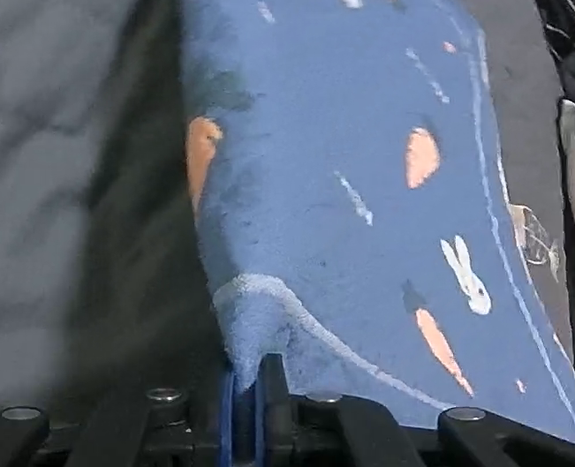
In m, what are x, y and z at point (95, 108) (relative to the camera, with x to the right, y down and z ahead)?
(-0.074, -0.048, 0.244)

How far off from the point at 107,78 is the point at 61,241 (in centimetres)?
7.2

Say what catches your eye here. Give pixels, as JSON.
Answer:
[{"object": "blue carrot-and-rabbit blanket", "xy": [345, 117]}]

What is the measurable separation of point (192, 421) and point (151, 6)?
8.65 inches

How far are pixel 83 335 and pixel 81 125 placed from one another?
3.09 inches

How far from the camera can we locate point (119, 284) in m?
0.234

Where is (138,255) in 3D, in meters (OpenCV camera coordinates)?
(-0.056, 0.008, 0.243)

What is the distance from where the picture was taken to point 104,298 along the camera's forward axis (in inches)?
9.02

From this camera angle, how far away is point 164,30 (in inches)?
10.99

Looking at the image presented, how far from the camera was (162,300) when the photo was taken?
0.799 feet

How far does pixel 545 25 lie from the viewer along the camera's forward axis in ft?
2.980

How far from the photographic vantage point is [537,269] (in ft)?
2.003

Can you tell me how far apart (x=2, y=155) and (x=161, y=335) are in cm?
8.7

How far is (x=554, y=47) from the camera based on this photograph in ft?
3.030

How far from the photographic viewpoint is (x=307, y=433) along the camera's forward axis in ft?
0.349
